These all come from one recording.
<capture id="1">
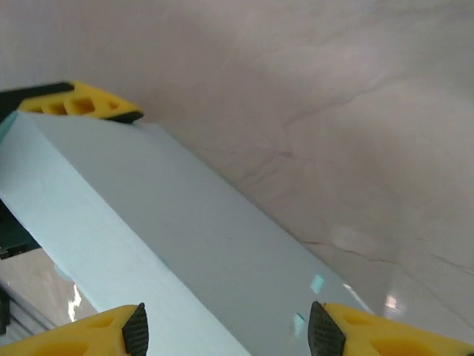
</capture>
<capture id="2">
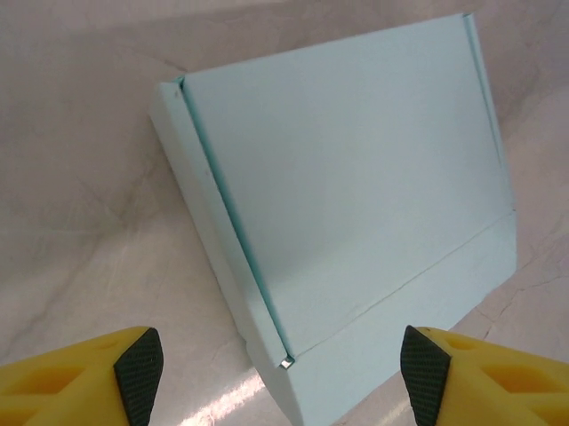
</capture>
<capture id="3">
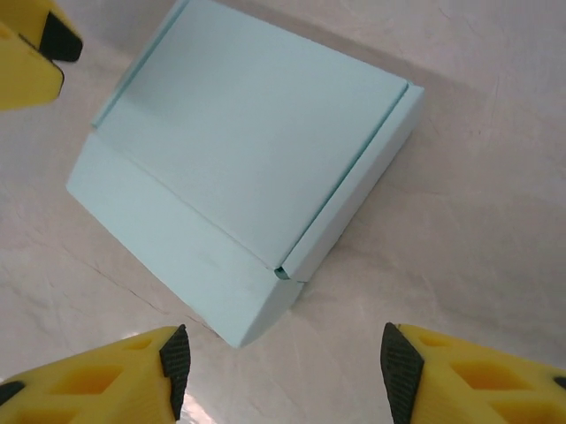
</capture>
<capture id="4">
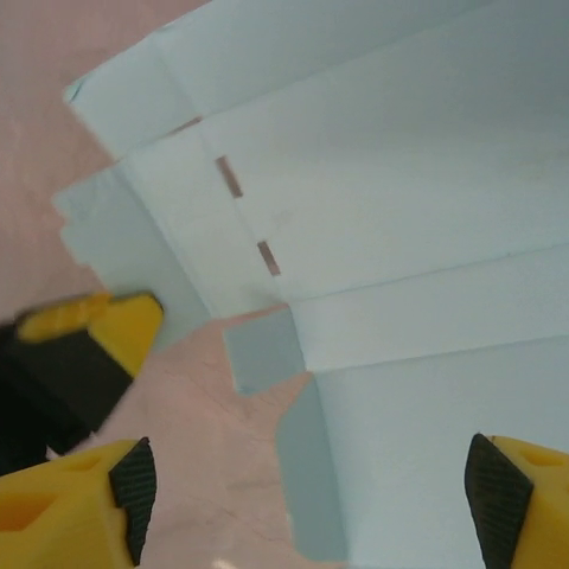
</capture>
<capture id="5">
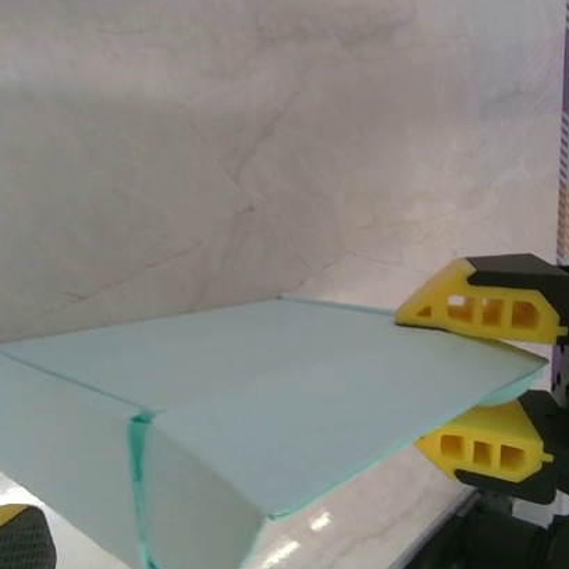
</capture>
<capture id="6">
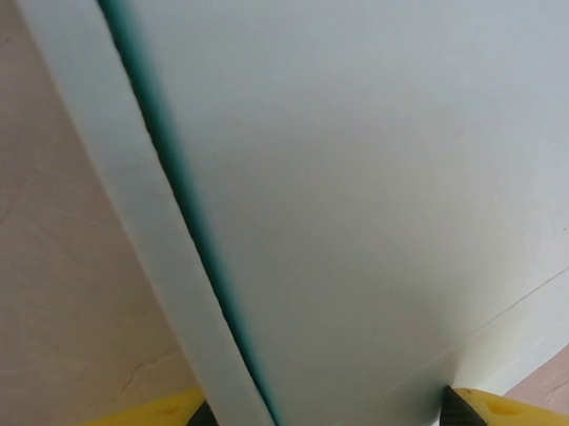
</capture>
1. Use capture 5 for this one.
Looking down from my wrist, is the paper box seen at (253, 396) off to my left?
yes
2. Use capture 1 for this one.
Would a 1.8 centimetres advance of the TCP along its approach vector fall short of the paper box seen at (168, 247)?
yes
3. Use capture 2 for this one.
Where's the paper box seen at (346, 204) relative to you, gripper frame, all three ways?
I'd say 2.5 centimetres to the right, 1.8 centimetres up and 5.1 centimetres forward.
